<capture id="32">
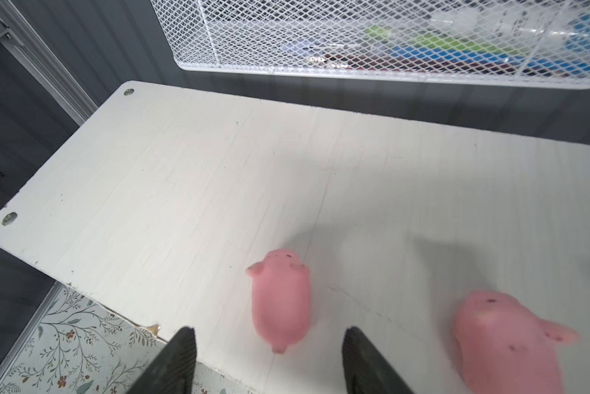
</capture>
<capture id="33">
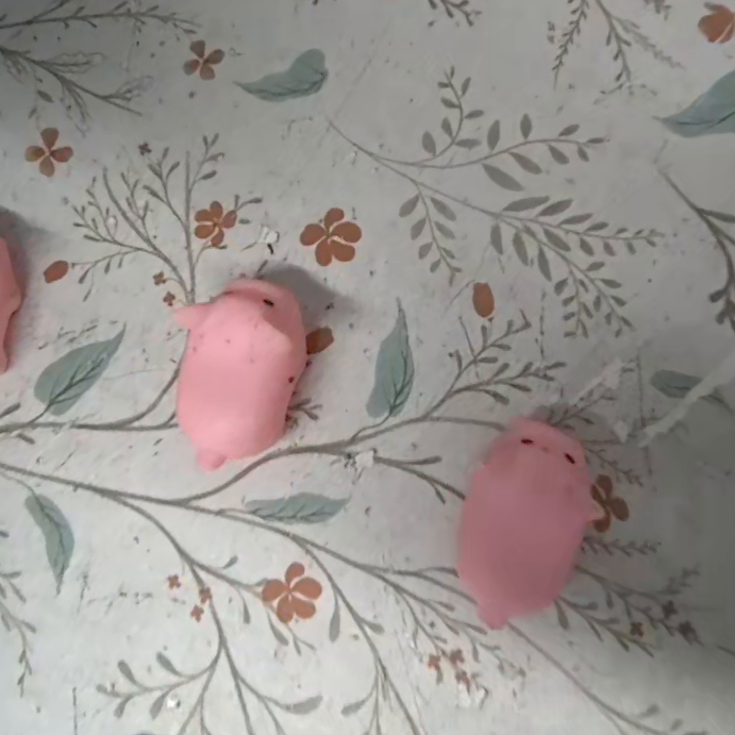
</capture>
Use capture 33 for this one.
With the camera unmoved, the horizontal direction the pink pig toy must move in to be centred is left.
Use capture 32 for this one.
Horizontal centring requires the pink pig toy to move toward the left.
